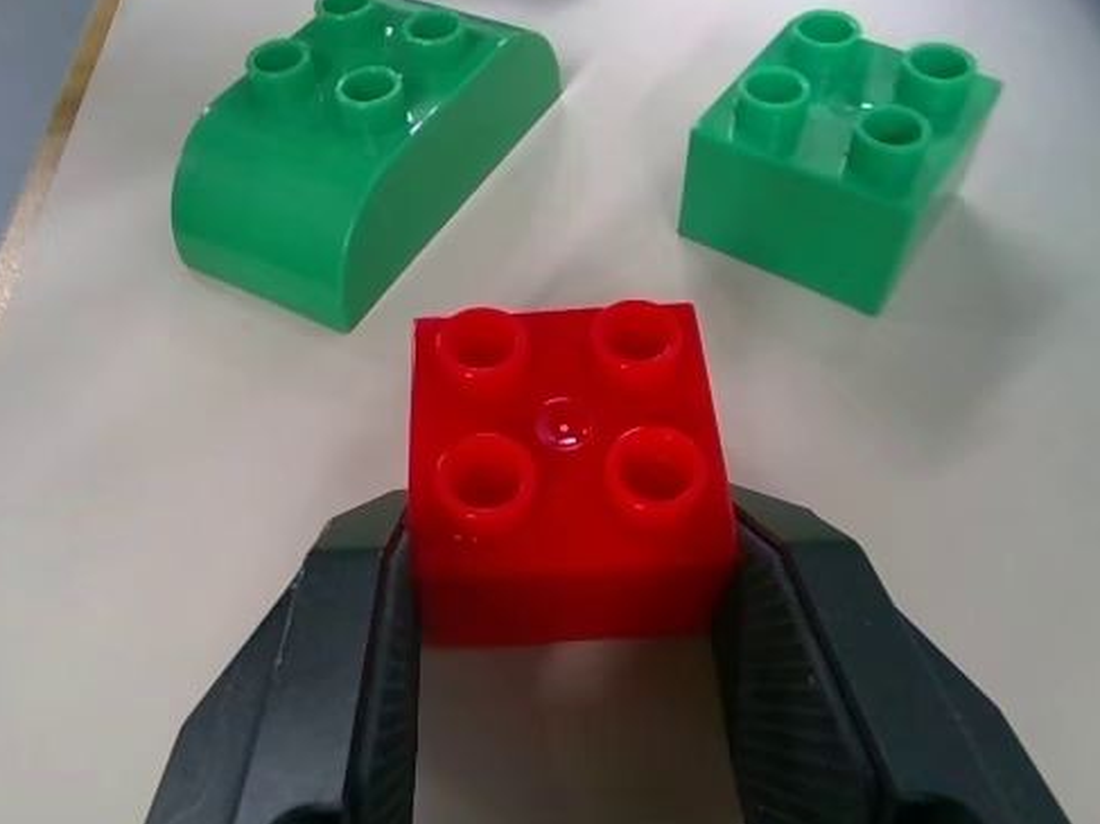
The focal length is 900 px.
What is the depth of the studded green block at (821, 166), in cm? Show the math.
Physical span ~ 3.4 cm
Edge pixels: (777, 273), (874, 44)
Span in the image = sqrt((874 - 777)**2 + (273 - 44)**2) = 249 px
Depth = focal length * physical span / span in the image = 900 * 3.4 / 249 = 12.3 cm
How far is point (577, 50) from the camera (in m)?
0.155
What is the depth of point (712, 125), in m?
0.117
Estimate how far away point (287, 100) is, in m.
0.121
